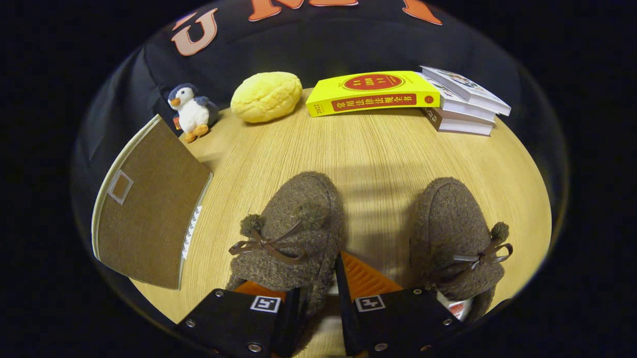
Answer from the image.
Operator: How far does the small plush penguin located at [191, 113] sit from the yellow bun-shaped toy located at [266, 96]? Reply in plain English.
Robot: roughly 30cm
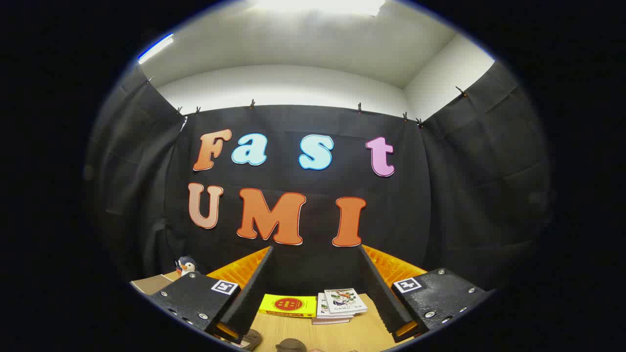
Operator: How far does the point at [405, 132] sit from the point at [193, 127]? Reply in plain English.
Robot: roughly 174cm
